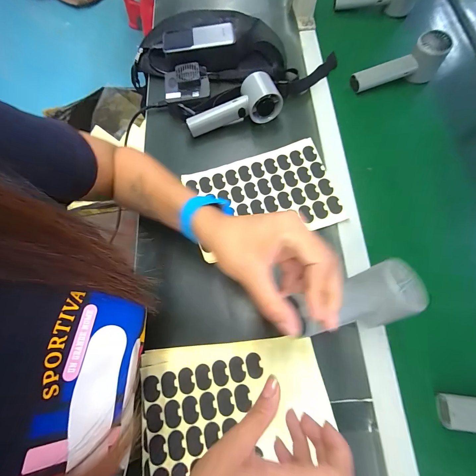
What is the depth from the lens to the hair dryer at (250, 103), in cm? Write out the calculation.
Edges: (193, 137), (272, 81)
Real span across the line of sight: about 16.3 cm
Span in pixels = sqrt((272 - 193)^2 + (137 - 81)^2) = 97 px
Focal length: about 250 px
Distance from the camera = focal length * real span / span in pixels = 250 * 16.3 / 97 = 42.0 cm
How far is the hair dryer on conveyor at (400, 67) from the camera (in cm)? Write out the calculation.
Edges: (355, 92), (451, 37)
Real span across the line of sight: about 19.6 cm
Span in pixels = sqrt((451 - 355)^2 + (92 - 37)^2) = 111 px
Distance from the camera = focal length * real span / span in pixels = 250 * 19.6 / 111 = 44.1 cm
